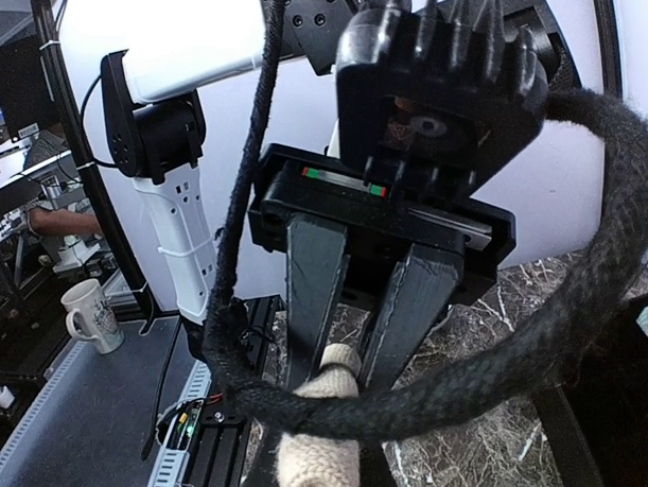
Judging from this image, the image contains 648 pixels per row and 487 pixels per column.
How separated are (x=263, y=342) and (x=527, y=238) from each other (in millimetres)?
543

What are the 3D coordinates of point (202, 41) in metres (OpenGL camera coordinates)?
(-0.083, 0.138, -0.213)

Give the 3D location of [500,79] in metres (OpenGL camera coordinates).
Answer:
(0.028, 0.026, -0.049)

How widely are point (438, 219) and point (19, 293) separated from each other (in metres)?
3.707

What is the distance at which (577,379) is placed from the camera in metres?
0.318

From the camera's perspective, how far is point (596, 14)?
451mm

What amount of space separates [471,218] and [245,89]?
0.519m

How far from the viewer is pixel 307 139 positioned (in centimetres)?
58.3

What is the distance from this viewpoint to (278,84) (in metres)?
0.543

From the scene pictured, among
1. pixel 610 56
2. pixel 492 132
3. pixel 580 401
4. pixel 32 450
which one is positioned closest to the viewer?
pixel 492 132

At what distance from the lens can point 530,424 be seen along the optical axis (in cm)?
34.0

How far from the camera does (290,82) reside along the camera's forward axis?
0.541 m

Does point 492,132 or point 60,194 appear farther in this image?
point 60,194

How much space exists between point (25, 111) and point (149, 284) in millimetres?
486

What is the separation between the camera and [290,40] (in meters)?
0.172

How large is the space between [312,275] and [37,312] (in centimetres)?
375.6

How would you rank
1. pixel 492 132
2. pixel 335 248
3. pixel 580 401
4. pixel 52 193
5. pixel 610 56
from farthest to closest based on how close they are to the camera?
pixel 52 193, pixel 610 56, pixel 580 401, pixel 335 248, pixel 492 132

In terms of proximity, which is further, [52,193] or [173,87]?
[52,193]

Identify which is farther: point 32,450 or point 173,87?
point 32,450

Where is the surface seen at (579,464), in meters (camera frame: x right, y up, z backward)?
(0.237, -0.203, -0.235)

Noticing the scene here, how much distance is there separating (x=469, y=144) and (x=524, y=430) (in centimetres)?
41.0

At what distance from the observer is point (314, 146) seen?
0.588m

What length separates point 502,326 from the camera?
0.498m
